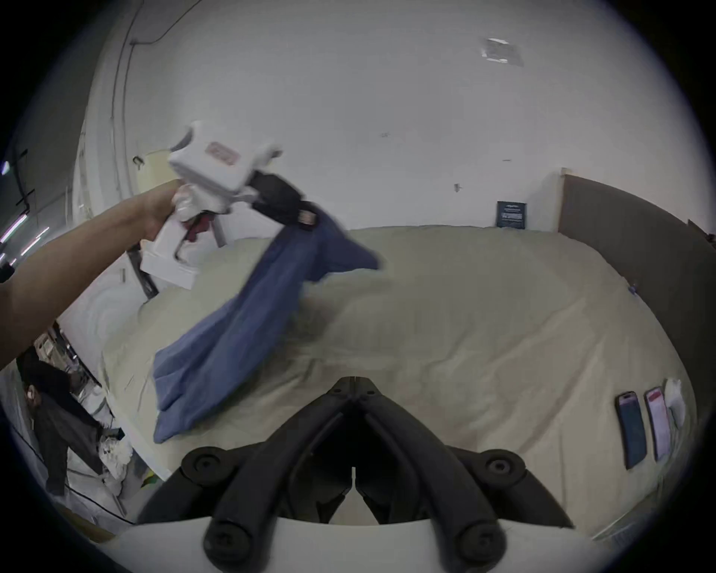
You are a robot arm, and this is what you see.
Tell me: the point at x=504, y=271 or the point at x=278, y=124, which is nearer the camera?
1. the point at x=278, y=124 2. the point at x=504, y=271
2.
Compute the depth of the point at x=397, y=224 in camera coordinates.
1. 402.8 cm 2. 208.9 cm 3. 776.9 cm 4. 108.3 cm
4.
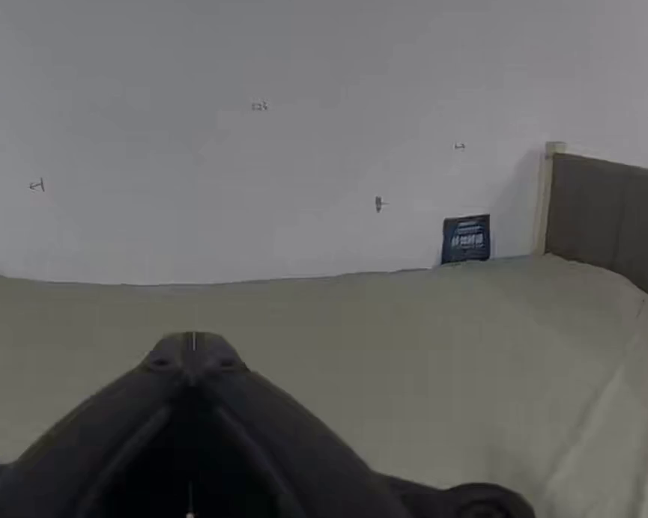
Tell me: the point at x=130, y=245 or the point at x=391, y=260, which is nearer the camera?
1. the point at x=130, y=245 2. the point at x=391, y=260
1.
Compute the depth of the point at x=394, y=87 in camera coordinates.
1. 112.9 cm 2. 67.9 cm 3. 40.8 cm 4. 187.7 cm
1.
